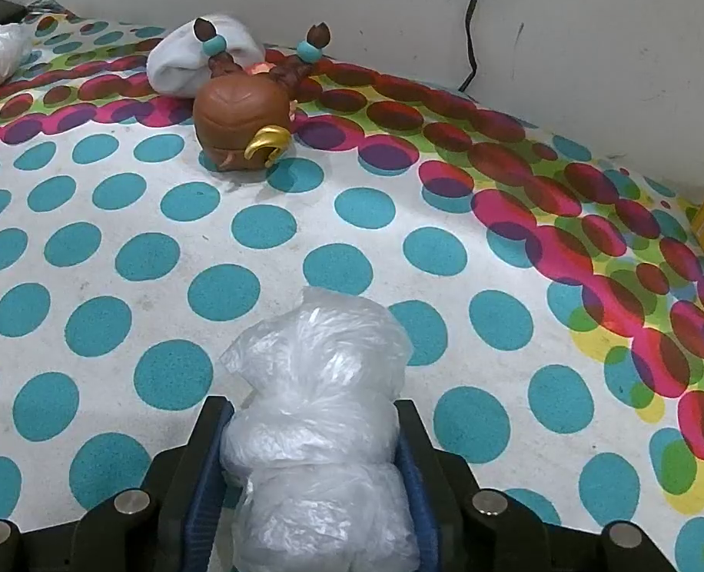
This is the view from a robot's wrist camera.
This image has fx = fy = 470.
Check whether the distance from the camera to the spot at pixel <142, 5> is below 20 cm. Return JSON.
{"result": false}
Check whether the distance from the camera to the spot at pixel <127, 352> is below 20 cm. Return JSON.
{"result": true}
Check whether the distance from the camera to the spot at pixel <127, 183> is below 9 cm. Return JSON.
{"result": false}
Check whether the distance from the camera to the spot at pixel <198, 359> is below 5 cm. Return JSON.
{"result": false}
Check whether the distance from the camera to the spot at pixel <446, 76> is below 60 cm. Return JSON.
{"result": true}
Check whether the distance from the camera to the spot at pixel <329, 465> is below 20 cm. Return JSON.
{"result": true}
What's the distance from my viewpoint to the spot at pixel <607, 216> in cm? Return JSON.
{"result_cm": 19.8}
